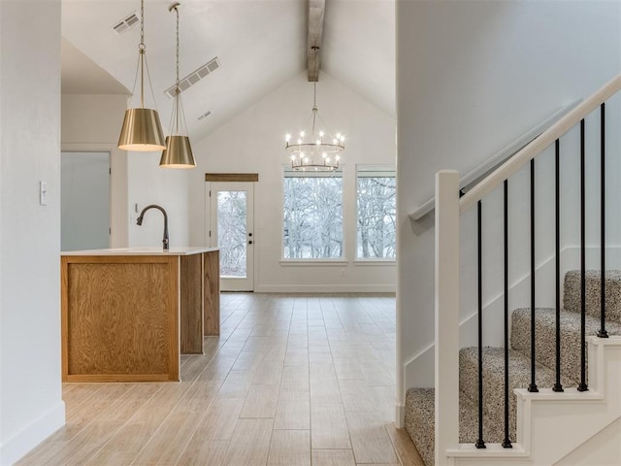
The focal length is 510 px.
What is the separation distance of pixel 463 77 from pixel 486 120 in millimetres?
264

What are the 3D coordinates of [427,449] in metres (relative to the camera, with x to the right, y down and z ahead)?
(0.49, 0.92, 2.15)

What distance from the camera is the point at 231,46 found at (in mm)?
6465

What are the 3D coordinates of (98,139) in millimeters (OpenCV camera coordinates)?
(-2538, -1121, 6086)

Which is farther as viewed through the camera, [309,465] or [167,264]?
[167,264]

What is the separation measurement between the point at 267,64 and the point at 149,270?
206 inches

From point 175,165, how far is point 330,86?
225 inches

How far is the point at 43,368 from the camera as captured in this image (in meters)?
2.53

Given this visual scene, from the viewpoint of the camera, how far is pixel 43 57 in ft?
8.37

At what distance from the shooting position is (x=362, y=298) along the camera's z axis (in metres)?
8.52

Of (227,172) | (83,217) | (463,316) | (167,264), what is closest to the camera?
(463,316)

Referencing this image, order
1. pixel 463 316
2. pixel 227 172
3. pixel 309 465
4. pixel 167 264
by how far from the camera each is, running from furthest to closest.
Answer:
pixel 227 172, pixel 167 264, pixel 463 316, pixel 309 465

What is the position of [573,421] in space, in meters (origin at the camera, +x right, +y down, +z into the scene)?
(0.99, 0.71, 1.91)

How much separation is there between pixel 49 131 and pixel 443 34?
213 cm

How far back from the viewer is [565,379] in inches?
81.2

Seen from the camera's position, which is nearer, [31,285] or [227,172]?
[31,285]

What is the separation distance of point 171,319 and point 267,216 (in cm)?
599

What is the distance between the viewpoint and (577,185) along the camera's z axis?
8.97ft

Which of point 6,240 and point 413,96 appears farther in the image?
point 413,96

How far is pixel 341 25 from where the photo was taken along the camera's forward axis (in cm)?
689

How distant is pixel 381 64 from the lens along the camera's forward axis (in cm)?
724

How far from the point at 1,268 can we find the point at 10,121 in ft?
2.14

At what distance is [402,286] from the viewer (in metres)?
2.67
